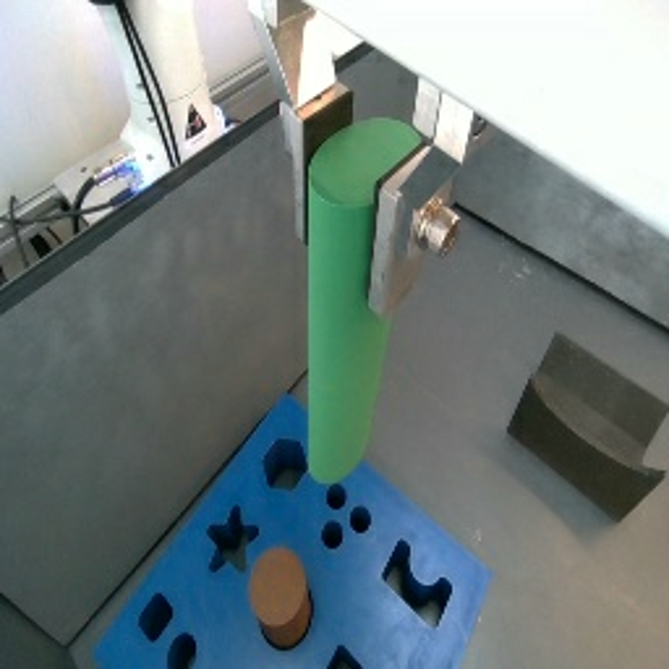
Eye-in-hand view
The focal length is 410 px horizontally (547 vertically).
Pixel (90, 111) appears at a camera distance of 29.3 inches.
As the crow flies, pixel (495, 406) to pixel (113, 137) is 30.5 inches.
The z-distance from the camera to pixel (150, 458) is 15.8 inches.
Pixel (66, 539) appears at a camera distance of 14.3 inches.
